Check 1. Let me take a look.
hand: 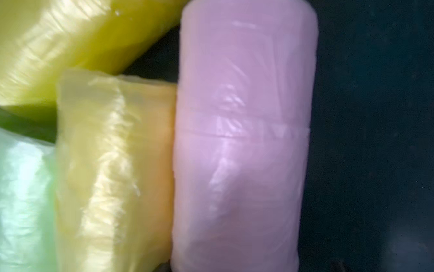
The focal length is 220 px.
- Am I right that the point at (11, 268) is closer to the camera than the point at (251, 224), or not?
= No.
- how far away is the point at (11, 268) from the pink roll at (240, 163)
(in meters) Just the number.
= 0.126
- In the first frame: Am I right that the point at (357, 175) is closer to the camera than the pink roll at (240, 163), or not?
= No.
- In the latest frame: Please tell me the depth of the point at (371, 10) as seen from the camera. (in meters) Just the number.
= 0.086
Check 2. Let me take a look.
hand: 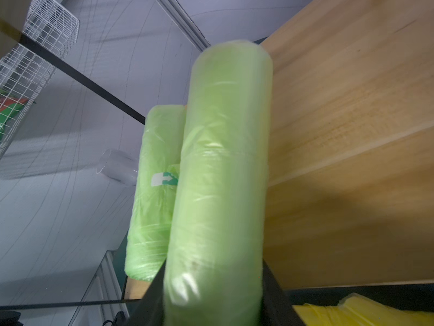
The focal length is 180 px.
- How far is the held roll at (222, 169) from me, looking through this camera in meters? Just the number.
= 0.073
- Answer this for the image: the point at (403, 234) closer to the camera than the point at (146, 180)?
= Yes.
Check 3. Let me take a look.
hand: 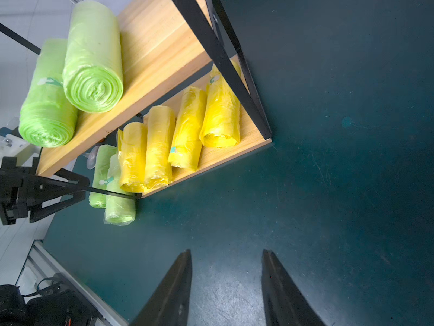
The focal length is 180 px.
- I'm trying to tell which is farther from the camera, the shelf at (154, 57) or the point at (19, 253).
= point at (19, 253)
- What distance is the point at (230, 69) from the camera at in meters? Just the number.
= 0.169
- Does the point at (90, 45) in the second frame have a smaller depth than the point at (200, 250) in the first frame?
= No.
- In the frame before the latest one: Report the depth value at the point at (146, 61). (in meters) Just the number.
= 0.560
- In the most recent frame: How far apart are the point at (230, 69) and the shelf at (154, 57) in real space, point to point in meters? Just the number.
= 0.077
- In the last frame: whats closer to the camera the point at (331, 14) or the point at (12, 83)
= point at (331, 14)
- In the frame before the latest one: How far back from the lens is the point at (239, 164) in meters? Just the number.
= 0.075
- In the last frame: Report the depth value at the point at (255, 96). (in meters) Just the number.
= 0.312
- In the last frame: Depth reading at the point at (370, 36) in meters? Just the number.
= 0.257
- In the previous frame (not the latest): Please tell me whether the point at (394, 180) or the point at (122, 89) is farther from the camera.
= point at (122, 89)
